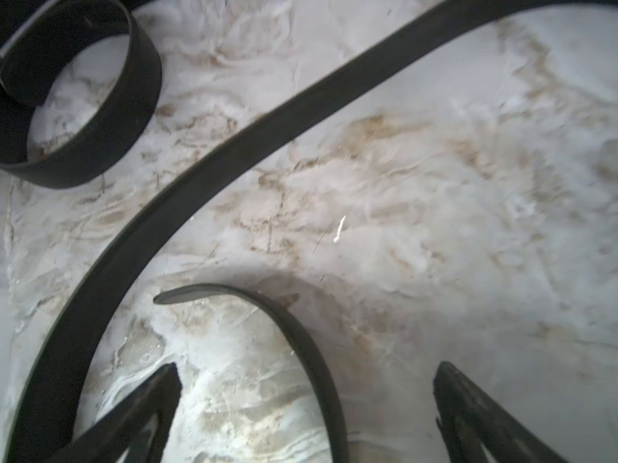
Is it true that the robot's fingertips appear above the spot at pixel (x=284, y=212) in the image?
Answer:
no
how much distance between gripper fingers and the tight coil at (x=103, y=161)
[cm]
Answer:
23.8 cm
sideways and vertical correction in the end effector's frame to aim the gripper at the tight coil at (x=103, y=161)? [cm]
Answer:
left 17.4 cm, up 3.9 cm
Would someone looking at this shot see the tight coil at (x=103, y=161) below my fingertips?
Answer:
no
